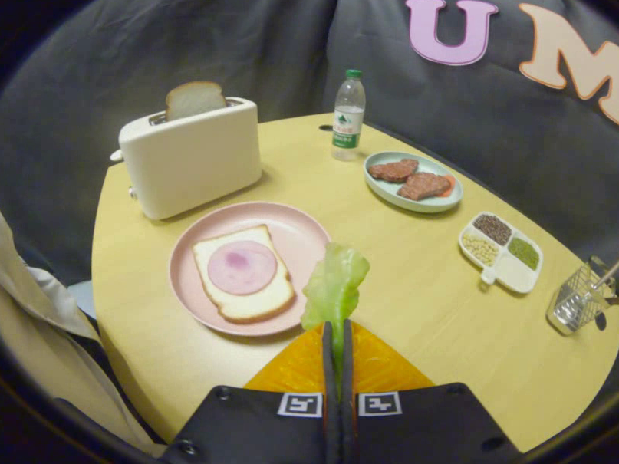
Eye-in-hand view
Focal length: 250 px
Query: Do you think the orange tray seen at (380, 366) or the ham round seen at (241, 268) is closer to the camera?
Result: Looks like the orange tray.
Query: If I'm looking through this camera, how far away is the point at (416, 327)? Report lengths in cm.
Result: Around 26.5 cm.
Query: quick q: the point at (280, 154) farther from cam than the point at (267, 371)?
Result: yes
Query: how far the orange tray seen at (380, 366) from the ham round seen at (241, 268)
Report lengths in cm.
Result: Best guess: 22.1 cm.
